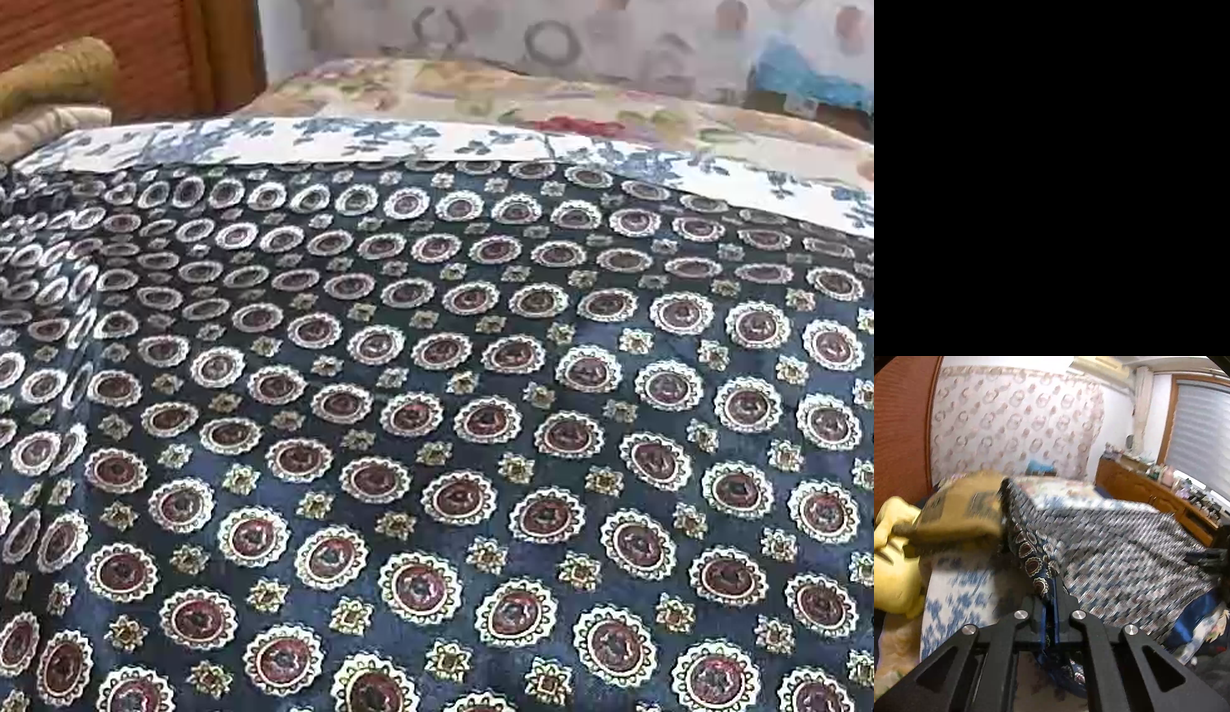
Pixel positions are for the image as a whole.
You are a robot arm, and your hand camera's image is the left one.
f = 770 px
**Can you tell how far the point at (152, 457) is from the camera?
(1) 96mm (2) 176mm**
2

**Can you tell how far the point at (371, 202) is from the camera?
(1) 553mm (2) 1107mm (3) 276mm (4) 2218mm**
3

**Can you tell how far the point at (109, 480) is from the camera?
(1) 59mm (2) 169mm (3) 100mm (4) 35mm**
2

**Can you tell how far the point at (565, 7) is from the camera?
(1) 1073mm (2) 1894mm**
2

**Can you tell how far the point at (603, 361) is from the camera?
(1) 186mm (2) 328mm (3) 575mm (4) 106mm**
1

**Can you tell how far the point at (588, 50) is from the camera?
(1) 1941mm (2) 1236mm**
1

